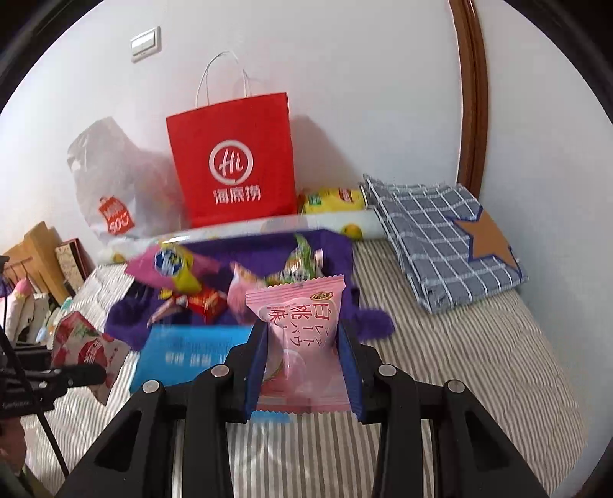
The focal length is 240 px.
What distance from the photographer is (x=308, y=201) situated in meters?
0.467

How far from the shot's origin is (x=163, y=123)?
41.5 cm

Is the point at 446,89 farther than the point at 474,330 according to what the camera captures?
Yes

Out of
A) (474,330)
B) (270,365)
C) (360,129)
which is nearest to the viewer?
(270,365)

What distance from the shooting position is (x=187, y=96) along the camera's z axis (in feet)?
1.266

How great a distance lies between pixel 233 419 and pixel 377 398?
48mm

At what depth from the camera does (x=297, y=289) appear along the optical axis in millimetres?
123

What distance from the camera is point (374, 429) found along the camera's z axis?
0.176 meters

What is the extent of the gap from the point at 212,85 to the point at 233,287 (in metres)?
0.451

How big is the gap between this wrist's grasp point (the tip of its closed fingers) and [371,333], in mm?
160

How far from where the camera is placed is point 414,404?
57mm

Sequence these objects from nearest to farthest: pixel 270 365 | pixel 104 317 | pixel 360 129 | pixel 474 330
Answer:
pixel 270 365 < pixel 474 330 < pixel 104 317 < pixel 360 129

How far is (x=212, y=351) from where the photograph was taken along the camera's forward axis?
0.631 ft

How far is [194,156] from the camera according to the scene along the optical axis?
0.370 m

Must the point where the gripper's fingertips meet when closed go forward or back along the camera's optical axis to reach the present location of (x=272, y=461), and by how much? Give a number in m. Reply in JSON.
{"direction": "forward", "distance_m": 0.028}

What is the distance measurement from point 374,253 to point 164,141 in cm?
54.0

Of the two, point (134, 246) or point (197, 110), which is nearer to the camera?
point (197, 110)

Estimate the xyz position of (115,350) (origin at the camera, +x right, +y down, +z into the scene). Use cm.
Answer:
(-16.8, 7.6, 15.3)

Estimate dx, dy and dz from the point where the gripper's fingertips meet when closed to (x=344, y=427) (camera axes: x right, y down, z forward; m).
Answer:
(0.038, 0.114, 0.053)

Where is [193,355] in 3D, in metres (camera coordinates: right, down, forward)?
(-0.099, 0.081, 0.189)

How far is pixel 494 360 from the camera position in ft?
0.674

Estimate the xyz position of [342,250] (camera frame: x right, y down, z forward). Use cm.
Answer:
(6.2, -2.4, 36.4)

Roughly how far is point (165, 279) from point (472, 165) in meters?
0.713

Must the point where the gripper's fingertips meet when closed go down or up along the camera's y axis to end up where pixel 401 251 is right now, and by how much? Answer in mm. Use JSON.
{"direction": "up", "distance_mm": 59}

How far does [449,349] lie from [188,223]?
546 millimetres

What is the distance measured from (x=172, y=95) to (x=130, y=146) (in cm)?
16.0

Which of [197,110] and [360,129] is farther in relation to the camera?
[360,129]
